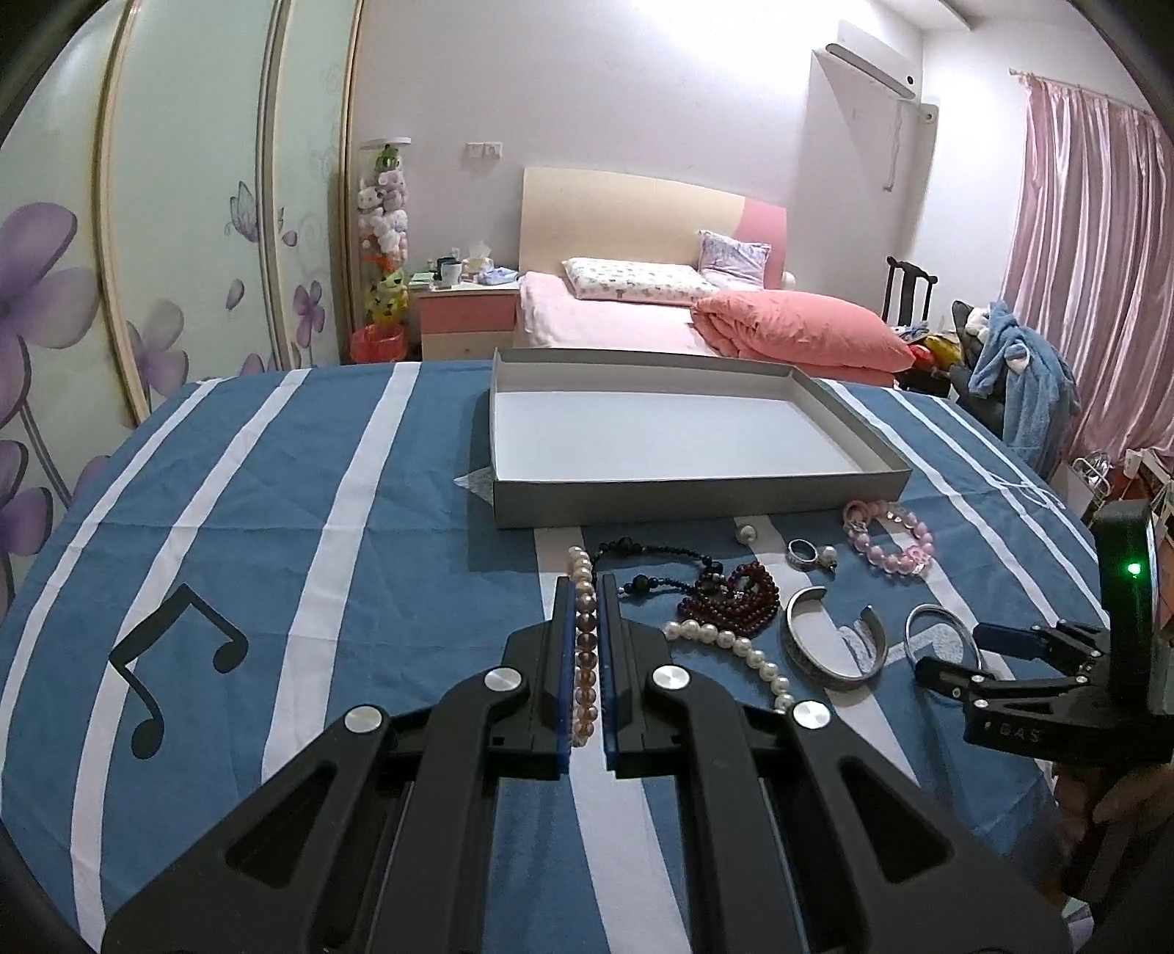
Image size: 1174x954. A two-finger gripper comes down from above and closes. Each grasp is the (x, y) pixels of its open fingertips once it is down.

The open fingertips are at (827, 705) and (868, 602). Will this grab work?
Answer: Yes

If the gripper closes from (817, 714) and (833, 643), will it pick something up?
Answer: Yes

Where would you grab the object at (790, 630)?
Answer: [[765, 631], [897, 658]]

